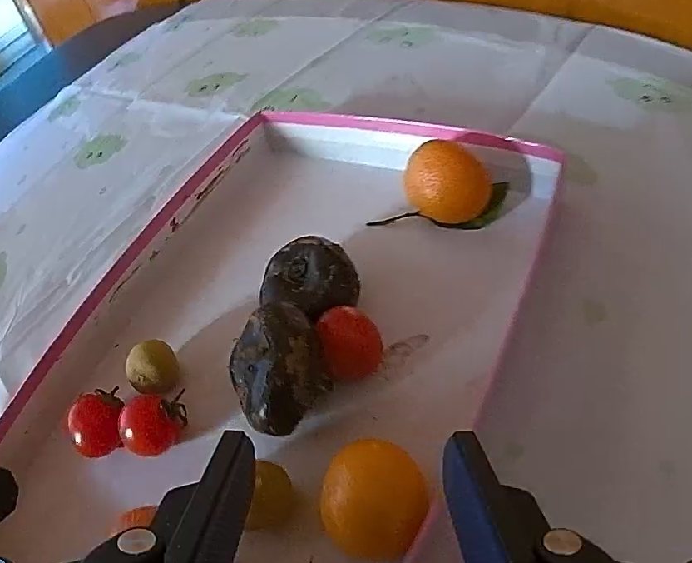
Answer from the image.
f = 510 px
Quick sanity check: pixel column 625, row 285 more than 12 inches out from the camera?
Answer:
no
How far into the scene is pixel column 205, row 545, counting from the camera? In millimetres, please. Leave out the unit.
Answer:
75
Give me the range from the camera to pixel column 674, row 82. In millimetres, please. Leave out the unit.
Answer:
292
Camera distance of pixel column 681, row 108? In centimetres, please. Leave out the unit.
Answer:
27.3
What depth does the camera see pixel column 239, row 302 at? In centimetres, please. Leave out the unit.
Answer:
24.3
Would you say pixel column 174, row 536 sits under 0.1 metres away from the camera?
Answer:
yes
